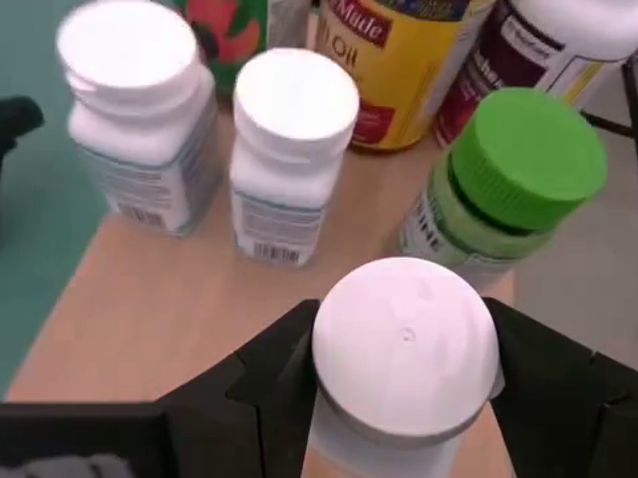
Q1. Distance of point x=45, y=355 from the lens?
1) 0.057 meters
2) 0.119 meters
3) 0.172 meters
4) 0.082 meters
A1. 3

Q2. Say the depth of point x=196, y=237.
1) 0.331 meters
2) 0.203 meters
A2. 2

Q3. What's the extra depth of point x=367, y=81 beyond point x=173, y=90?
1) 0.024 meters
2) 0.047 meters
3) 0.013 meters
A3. 2

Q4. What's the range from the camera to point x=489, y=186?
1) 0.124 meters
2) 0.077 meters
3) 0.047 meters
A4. 1

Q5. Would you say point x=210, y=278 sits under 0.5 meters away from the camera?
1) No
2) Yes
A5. 2

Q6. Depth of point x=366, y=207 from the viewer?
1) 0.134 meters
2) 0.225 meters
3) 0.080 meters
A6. 2

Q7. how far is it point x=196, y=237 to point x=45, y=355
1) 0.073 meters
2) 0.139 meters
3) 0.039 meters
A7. 1

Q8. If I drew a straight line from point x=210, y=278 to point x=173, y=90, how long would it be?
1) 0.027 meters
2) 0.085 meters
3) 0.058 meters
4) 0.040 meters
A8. 2

